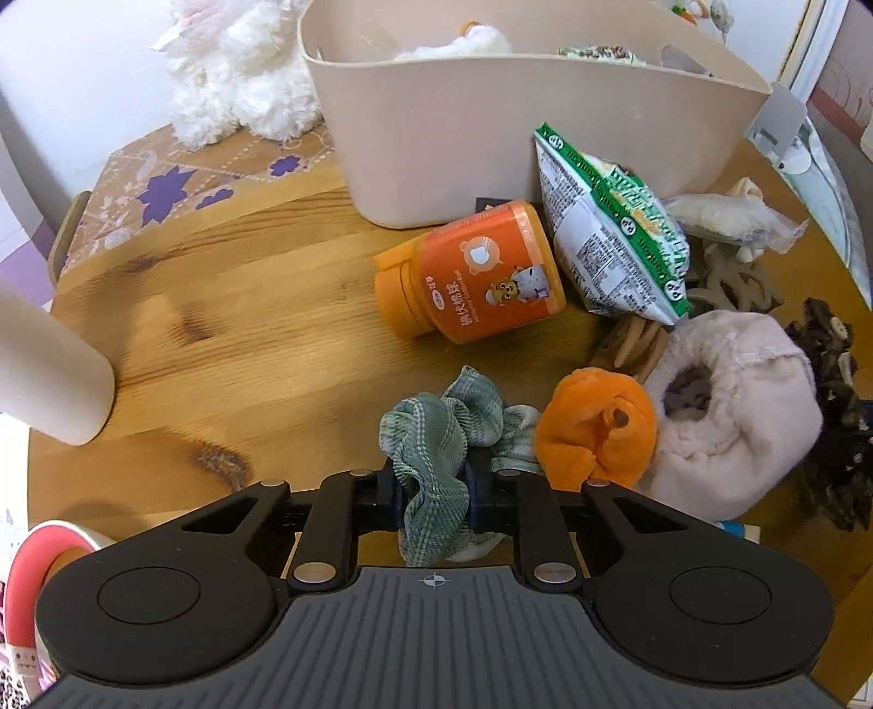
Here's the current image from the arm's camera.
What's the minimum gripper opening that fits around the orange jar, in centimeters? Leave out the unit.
5.0

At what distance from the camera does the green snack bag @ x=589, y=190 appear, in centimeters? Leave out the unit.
14.5

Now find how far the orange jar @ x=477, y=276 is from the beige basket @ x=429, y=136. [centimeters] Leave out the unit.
6.9

